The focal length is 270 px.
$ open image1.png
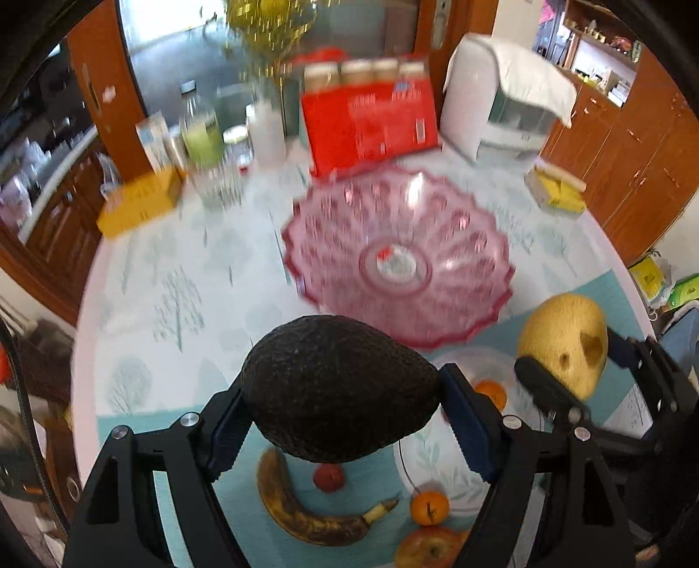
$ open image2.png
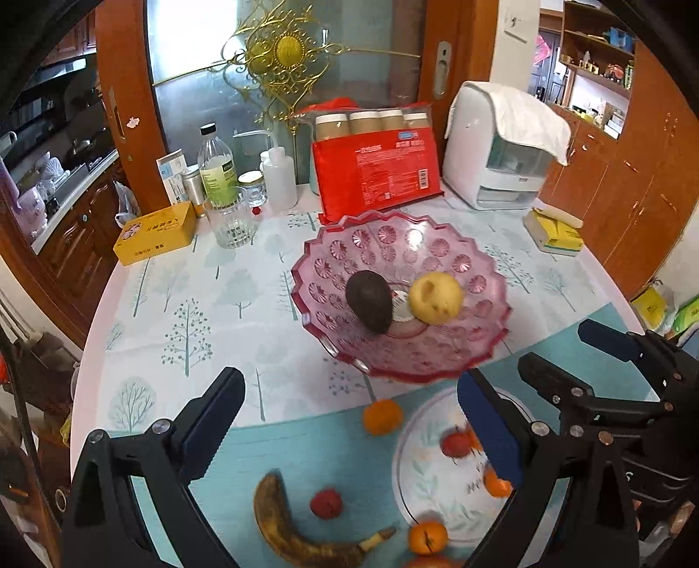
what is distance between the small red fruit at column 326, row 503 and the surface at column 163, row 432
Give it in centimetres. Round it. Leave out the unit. 21
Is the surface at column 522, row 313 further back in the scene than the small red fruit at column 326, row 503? yes
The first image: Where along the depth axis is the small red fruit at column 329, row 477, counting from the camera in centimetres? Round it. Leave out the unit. 21
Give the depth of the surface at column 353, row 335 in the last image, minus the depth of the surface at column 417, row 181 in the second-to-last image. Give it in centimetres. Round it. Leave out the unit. -5
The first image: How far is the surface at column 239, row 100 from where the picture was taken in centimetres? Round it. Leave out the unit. 43
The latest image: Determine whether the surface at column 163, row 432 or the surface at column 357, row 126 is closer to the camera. surface at column 163, row 432
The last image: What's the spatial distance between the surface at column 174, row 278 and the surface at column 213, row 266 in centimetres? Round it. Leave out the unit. 8
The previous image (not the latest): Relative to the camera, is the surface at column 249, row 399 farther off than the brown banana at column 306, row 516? no
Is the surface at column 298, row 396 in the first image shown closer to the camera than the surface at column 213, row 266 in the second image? yes
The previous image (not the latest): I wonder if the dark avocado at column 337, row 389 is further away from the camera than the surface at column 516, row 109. no
